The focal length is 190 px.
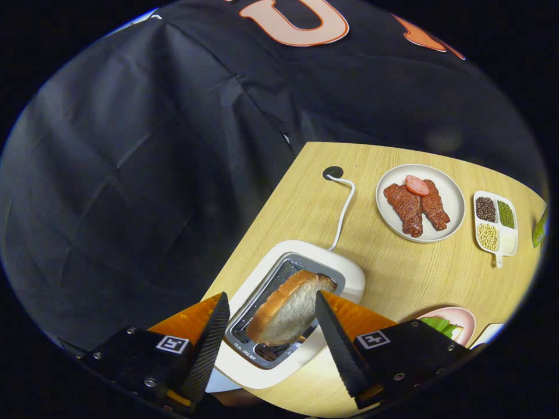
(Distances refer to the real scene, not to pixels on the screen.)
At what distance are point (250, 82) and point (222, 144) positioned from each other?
14.08 inches

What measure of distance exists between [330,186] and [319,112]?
47.1 cm

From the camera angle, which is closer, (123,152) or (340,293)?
(340,293)

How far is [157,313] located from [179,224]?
0.52 meters

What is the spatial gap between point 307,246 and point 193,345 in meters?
0.17

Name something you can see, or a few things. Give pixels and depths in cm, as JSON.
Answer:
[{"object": "toaster", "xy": [349, 273], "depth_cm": 16.6}, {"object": "bread slice", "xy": [285, 311], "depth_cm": 12.6}]

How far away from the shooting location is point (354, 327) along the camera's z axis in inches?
3.11

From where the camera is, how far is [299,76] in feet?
1.84

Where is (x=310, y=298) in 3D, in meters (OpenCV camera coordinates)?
(0.026, 0.084, 0.140)

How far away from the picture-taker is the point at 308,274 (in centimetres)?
14.5

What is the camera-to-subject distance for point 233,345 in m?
0.16

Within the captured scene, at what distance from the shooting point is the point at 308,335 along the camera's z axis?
0.459 feet

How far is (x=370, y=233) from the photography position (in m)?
0.35

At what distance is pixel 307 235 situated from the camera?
0.42m

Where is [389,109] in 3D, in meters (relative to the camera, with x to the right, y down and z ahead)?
(0.355, -0.370, 0.452)

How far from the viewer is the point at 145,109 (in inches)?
19.79

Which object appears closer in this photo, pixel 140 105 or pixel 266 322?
pixel 266 322

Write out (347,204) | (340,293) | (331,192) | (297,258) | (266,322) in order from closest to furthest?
(266,322) → (340,293) → (297,258) → (347,204) → (331,192)
